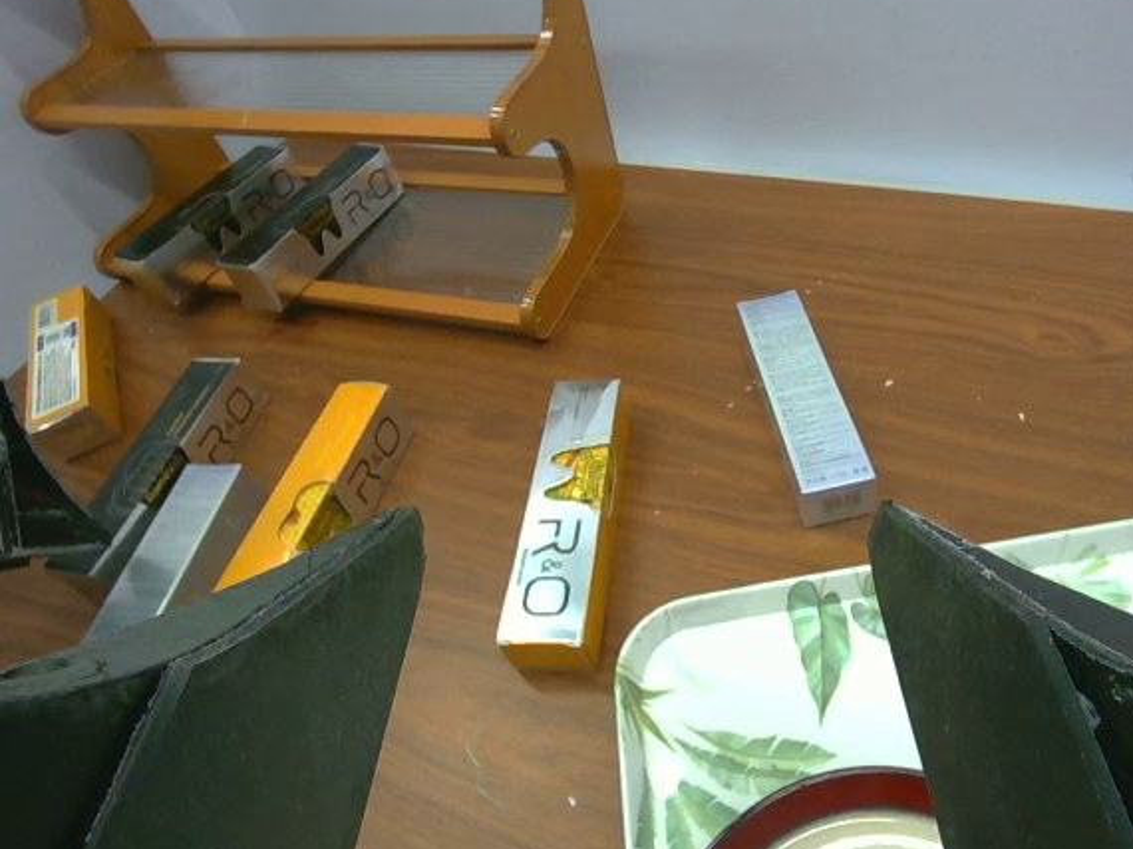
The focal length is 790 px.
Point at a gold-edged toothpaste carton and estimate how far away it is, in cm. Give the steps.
Position in the image: (559, 585)
Edges: (522, 519), (613, 530)
Size in the image = sqrt((613 - 522)^2 + (530 - 519)^2) = 92 px
True size ≈ 5.3 cm
Distance from the camera = focal length * true size / size in the image = 790 * 5.3 / 92 = 45.5 cm
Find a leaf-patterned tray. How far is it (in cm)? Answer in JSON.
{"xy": [752, 688], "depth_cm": 41.0}
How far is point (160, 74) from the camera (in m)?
0.698
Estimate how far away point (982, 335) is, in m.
0.544
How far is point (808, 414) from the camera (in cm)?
47.6
